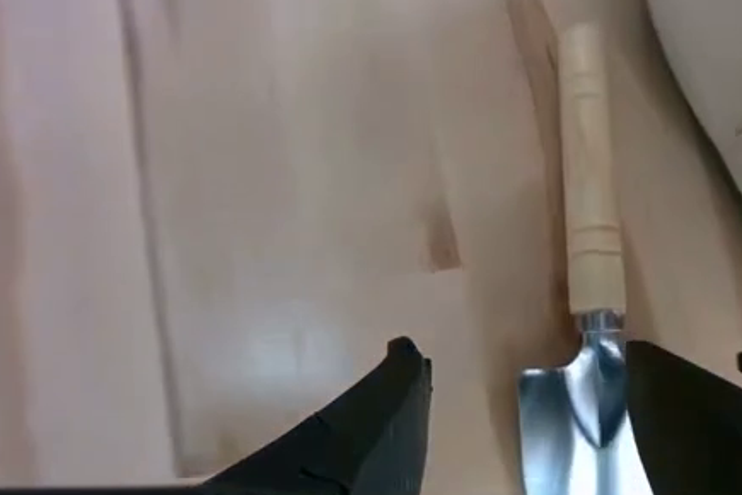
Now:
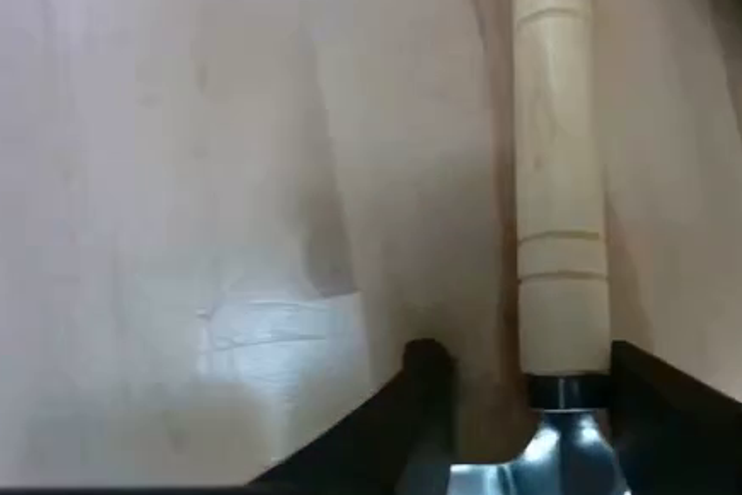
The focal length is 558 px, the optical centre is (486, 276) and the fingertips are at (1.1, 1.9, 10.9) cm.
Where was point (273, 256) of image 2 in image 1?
[406, 246]
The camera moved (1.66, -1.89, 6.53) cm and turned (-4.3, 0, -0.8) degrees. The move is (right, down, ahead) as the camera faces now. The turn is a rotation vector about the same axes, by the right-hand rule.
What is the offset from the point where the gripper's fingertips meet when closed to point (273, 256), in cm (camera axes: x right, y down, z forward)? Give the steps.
In image 1: (406, 246)
Lens distortion: small
Corrected for the turn = (406, 246) rotated by (4.3, 0, 0.8) degrees = (406, 203)
Parallax in x = 406 - 273 = 133 px
Pixels from centre = 406 - 486 = -80 px
Depth = (focal length · move right - pixels from centre · move ahead) / parallax = (558 · 1.66 - (-80) · 6.53) / 133 = (926.28 - (-522.4)) / 133 = 1448.68 / 133 = 10.9 cm
Right of the camera = (x - centre x) · depth / focal length = (273 - 486) · 10.9 / 558 = -4.2 cm
Down from the camera = (y - centre y) · depth / focal length = (256 - 276) · 10.9 / 558 = -0.4 cm
Offset = (right, down, depth) - fingertips = (-4.2, -0.4, 10.9) - (1.1, 1.9, 10.9) = (-5.3, -2.3, 0.0) cm
Between the fingers? no
